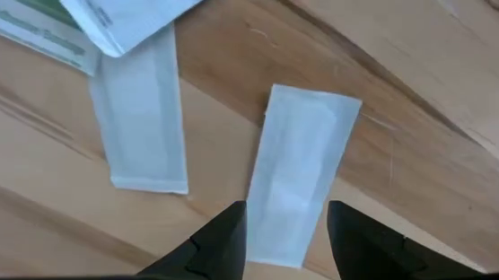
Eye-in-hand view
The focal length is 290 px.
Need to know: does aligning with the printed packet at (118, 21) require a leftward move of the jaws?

Yes.

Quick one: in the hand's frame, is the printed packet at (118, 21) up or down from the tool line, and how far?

0.066 m up.

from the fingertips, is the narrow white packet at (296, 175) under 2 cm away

No.

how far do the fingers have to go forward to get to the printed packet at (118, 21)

Approx. 0.016 m.

